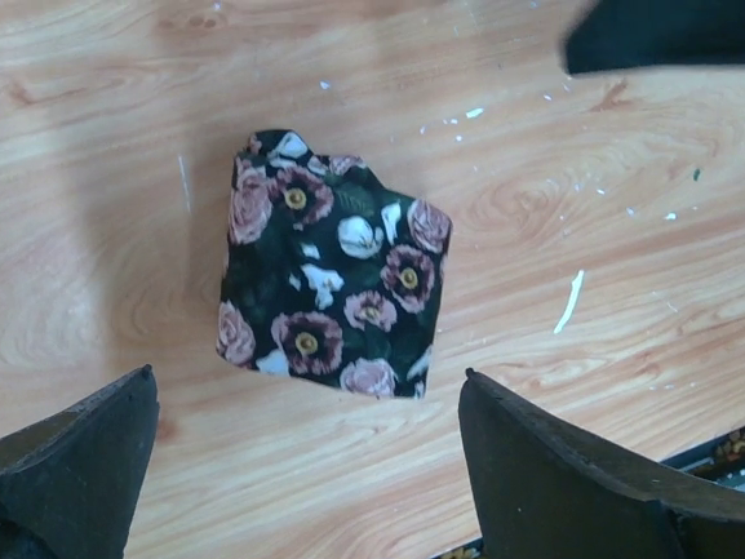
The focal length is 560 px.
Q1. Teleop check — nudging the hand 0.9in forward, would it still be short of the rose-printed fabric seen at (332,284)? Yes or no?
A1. yes

